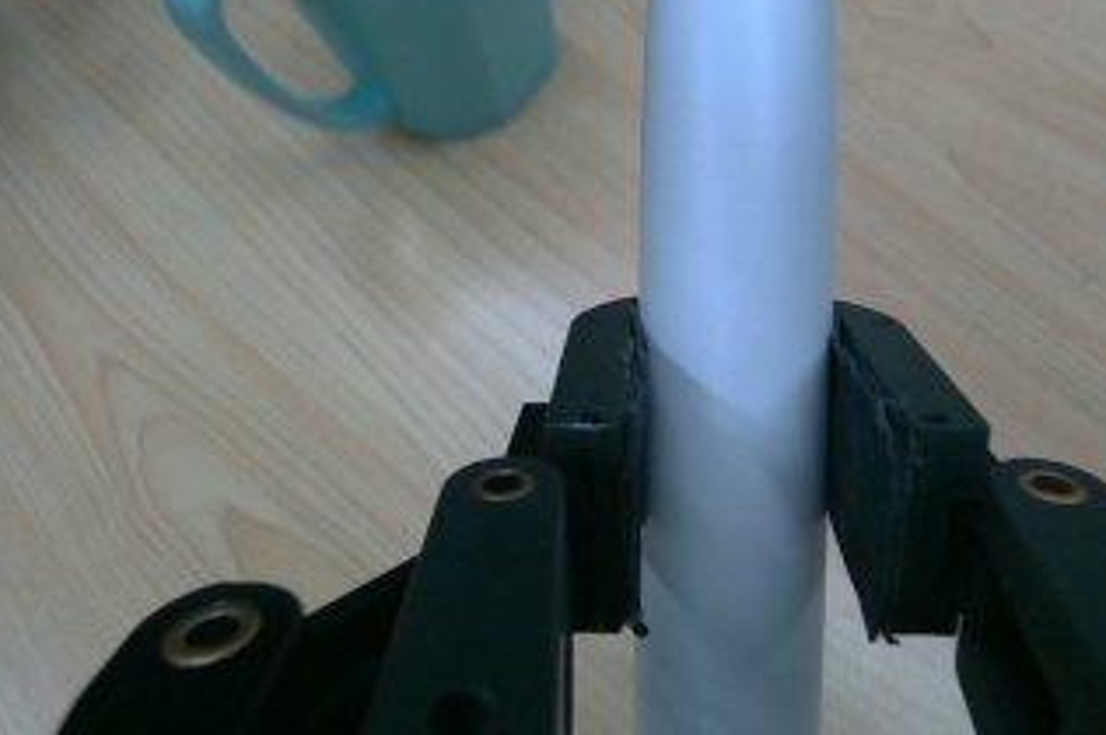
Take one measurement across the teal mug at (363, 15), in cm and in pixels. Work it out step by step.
Actual size ≈ 10.8 cm
Edge pixels: (173, 15), (551, 15)
Size in the image = 551 - 173 = 378 px
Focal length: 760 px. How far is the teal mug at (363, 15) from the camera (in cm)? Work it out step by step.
Depth = focal length * actual size / size in the image = 760 * 10.8 / 378 = 21.7 cm
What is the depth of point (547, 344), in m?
0.228
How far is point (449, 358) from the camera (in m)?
0.229
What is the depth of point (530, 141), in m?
0.264
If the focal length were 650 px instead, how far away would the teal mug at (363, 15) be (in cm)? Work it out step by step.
Depth = focal length * actual size / size in the image = 650 * 10.8 / 378 = 18.6 cm
